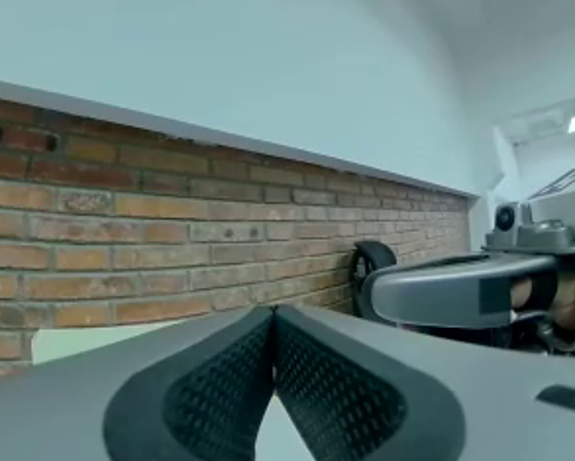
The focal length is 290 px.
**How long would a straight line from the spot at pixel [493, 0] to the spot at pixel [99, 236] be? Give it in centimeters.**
That's roughly 339.2 centimeters.

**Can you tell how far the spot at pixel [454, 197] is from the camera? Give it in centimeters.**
232.0 centimeters or so.

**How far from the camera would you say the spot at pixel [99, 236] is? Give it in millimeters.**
567 millimeters, roughly.

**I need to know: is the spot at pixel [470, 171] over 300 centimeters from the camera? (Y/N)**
N

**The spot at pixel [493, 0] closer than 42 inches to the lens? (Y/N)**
N

